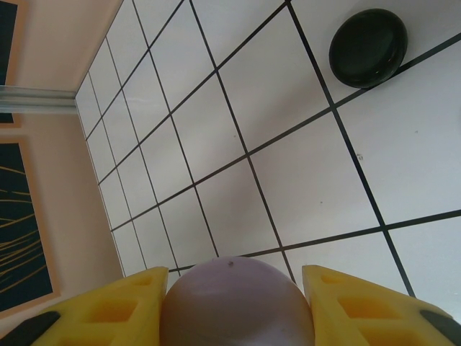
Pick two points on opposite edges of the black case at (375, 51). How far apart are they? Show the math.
Physical span: about 4.8 cm
Opposite edges: (336, 32), (401, 64)
Span in pixels = sqrt((401 - 336)^2 + (64 - 32)^2) = 72 px
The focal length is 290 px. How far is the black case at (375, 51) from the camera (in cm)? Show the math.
Distance = focal length * physical span / span in pixels = 290 * 4.8 / 72 = 19.3 cm
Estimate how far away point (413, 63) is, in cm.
18.4
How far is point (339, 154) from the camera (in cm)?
22.7
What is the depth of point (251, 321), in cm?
7.9
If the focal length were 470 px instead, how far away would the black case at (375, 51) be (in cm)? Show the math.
Distance = focal length * physical span / span in pixels = 470 * 4.8 / 72 = 31.3 cm
